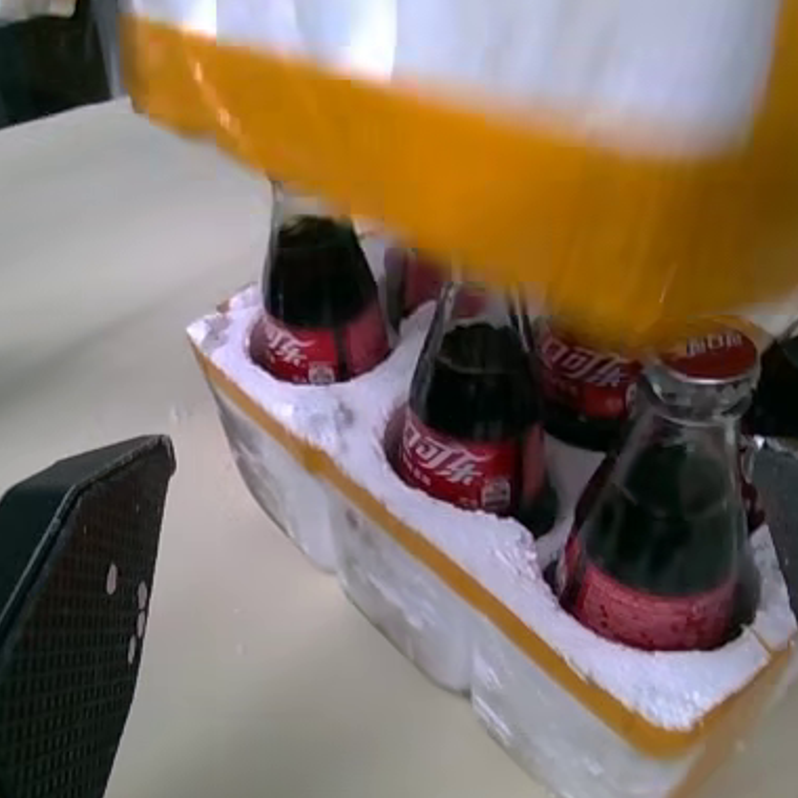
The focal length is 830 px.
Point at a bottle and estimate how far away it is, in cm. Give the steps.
Pixel: (320, 332)
Edge pixels: (262, 280), (376, 298)
Size in the image = sqrt((376 - 262)**2 + (298 - 280)**2) = 115 px
Actual size ~ 4.7 cm
Distance = focal length * actual size / size in the image = 830 * 4.7 / 115 = 33.9 cm
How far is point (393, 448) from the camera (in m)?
0.308
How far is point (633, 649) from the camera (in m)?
0.234
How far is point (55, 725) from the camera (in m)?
0.067
